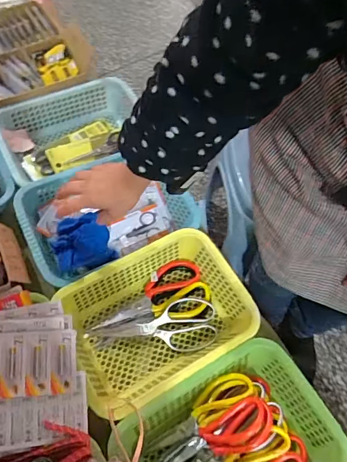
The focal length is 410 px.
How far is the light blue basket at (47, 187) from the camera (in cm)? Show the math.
Opposite edges: (34, 265), (192, 195)
Real size: about 32.3 cm
Size in the image = sqrt((192 - 34)^2 + (265 - 195)^2) = 173 px
Distance = focal length * real size / size in the image = 410 * 32.3 / 173 = 76.5 cm
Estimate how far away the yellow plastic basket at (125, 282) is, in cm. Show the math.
Opposite edges: (88, 403), (254, 302)
Real size: about 33.2 cm
Size in the image = sqrt((254 - 88)^2 + (403 - 302)^2) = 194 px
Distance = focal length * real size / size in the image = 410 * 33.2 / 194 = 70.2 cm
